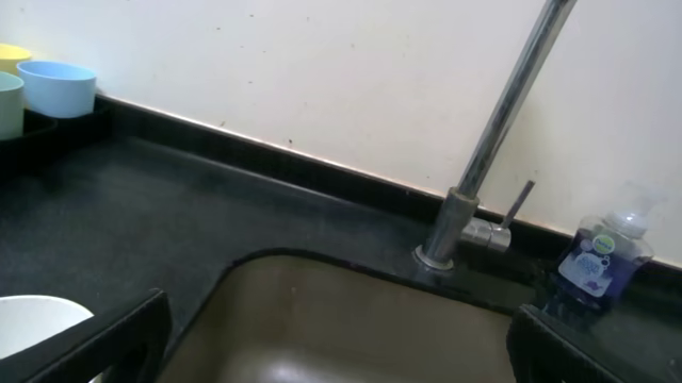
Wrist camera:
In this picture, the faucet seen at [501, 137] is left of the gripper or right?
Right
